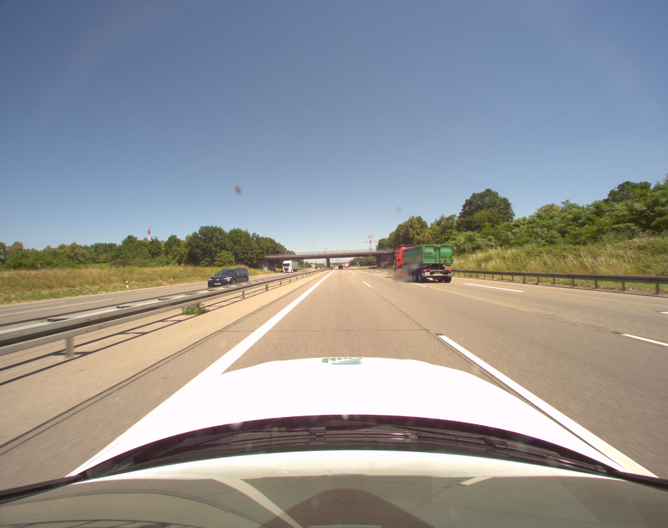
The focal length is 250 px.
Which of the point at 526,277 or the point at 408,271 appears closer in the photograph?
the point at 526,277

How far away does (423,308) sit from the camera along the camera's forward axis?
8.57 metres

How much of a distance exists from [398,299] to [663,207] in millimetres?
25789

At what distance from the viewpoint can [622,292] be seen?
1218 cm

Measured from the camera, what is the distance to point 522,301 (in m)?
9.90

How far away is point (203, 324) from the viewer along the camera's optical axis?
6760 mm

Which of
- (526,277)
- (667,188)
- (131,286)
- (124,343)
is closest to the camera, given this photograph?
(124,343)

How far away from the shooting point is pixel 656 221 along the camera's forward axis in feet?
64.8

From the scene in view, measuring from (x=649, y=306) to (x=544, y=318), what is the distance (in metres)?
4.95

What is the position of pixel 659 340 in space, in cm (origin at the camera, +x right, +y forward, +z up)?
(602, 468, -145)

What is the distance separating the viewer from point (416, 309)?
8542 millimetres

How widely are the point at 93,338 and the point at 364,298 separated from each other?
8927mm

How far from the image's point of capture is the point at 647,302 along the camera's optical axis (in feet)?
29.9

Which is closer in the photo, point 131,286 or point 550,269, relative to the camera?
point 550,269

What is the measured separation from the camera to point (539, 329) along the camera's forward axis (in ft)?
18.4

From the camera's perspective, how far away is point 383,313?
7.70 m

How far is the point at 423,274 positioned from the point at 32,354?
65.5ft

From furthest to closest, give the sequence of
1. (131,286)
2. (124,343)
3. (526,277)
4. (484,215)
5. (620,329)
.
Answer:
1. (484,215)
2. (131,286)
3. (526,277)
4. (620,329)
5. (124,343)

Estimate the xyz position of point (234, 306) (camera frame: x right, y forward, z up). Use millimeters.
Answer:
(-4024, 9695, -1687)

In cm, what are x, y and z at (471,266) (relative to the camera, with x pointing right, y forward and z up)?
(1645, 3102, -55)

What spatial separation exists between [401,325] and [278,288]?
12446 mm

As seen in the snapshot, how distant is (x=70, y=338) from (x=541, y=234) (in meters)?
43.9

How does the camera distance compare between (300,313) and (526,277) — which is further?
(526,277)
